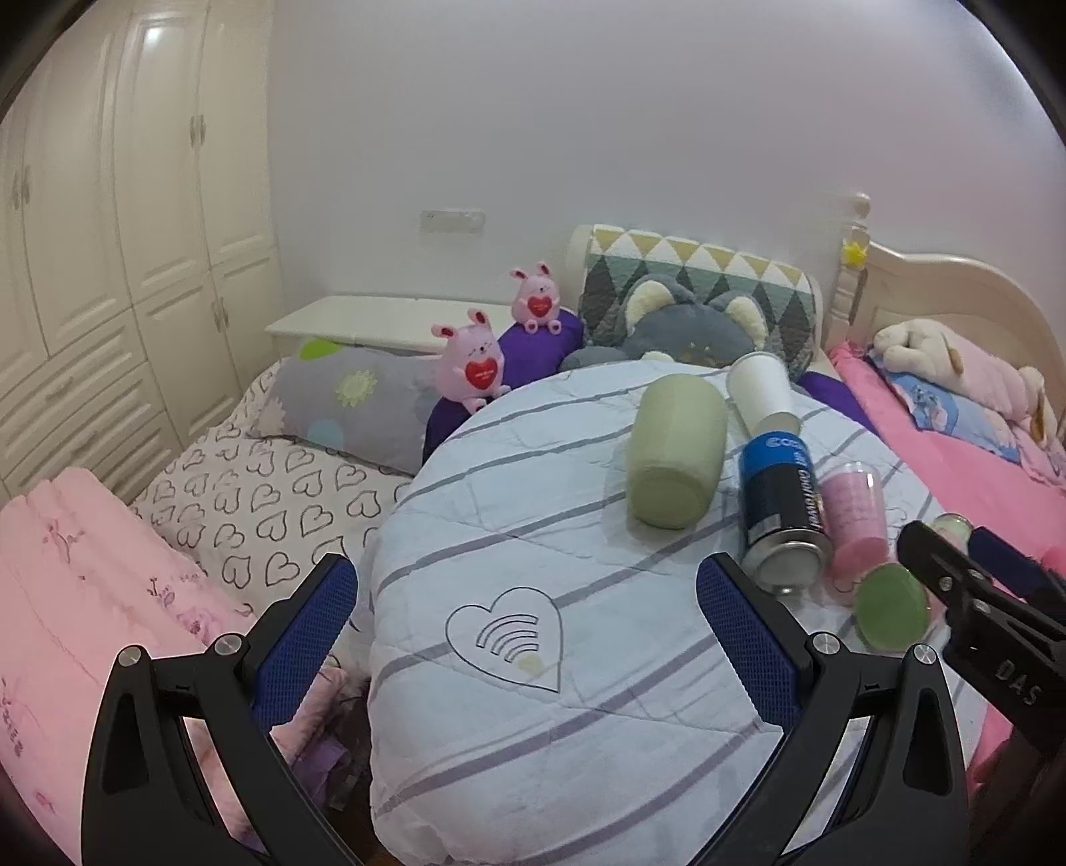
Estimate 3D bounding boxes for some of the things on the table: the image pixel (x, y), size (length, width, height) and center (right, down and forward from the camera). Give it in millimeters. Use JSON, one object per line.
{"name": "green round lid", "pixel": [665, 497], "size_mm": [56, 8, 46], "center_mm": [89, 47, 261]}

